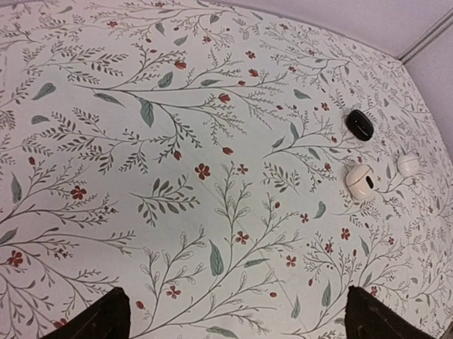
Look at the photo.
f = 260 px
required lateral move for the white charging case at pixel <361, 178> = Right.
